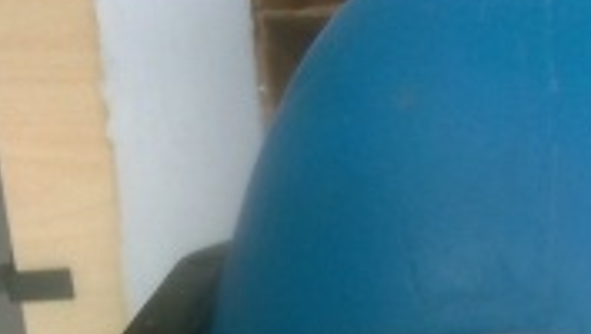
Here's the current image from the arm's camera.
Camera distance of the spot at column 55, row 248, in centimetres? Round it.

50 centimetres from the camera.

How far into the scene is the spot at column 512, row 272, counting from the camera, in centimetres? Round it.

That's 7 centimetres.

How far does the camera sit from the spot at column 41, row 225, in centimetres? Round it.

Estimated at 50 centimetres.

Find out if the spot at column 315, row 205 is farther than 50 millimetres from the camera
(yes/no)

Yes

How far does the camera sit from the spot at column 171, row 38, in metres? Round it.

Roughly 0.47 metres from the viewpoint.

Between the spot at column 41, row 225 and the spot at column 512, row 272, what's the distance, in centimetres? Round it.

My estimate is 48 centimetres.

